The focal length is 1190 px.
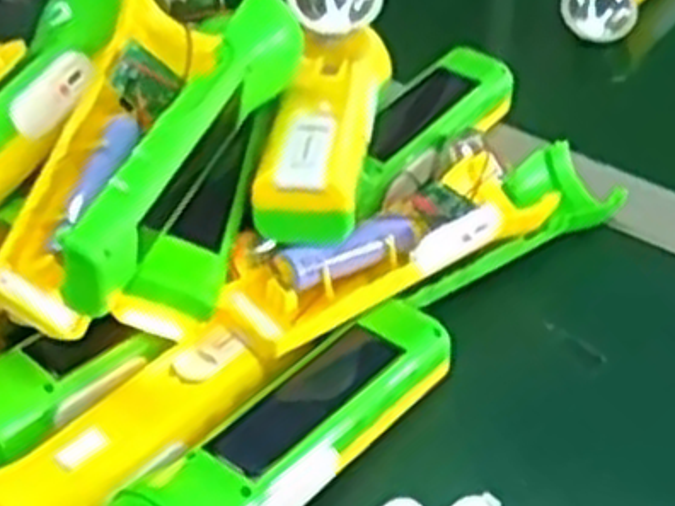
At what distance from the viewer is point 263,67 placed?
51.9 cm

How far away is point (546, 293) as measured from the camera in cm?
56.5

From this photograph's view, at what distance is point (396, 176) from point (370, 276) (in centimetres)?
8.8

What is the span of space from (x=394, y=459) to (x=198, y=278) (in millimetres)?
109

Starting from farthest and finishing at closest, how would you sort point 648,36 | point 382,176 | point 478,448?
point 648,36 → point 382,176 → point 478,448

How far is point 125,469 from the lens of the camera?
454 millimetres

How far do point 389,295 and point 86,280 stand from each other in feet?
0.452

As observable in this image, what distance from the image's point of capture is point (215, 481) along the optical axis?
1.453 ft

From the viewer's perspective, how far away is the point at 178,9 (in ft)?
1.887

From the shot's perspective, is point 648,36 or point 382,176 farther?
point 648,36

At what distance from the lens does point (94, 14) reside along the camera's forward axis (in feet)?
1.777

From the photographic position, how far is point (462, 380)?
1.705ft

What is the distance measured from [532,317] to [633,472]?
10.4 cm

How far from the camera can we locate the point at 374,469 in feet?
1.583

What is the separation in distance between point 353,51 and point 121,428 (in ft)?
0.753

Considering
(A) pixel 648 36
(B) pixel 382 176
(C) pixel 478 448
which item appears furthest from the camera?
(A) pixel 648 36

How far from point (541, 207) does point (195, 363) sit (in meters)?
0.180

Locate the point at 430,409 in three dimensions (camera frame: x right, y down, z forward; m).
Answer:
(0.040, 0.068, 0.510)

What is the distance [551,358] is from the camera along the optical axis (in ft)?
1.739

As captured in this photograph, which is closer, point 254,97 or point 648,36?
point 254,97

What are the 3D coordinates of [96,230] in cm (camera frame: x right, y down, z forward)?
(-8.6, -0.8, 43.3)

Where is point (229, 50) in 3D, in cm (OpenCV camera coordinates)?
(-4.4, -8.4, 50.6)
